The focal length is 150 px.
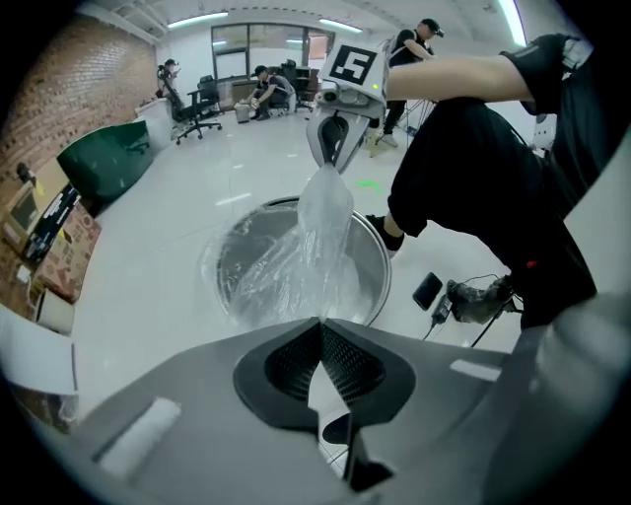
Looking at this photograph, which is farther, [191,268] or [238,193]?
[238,193]

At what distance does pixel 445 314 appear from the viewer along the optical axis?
1.382 ft

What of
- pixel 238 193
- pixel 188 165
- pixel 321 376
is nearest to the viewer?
pixel 321 376

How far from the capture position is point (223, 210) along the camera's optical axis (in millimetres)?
640

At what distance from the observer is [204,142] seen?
1.255m

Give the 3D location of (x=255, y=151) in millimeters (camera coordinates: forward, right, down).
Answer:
(1055, -511, -798)

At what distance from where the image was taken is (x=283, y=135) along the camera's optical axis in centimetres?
133.6

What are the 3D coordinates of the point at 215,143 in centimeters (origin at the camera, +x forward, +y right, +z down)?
(121.0, -109.1, -111.5)

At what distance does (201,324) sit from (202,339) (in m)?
0.046

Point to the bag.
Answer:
[321, 222]

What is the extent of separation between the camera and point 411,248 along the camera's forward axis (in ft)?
1.992

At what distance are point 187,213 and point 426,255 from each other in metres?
1.180

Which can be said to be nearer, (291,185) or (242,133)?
(291,185)

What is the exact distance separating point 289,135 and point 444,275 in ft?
5.779

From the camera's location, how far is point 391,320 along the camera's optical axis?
44.2 centimetres

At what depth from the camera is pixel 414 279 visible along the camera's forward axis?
20.63 inches

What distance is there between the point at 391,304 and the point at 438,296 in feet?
0.742

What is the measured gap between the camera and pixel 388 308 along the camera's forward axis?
0.463 metres
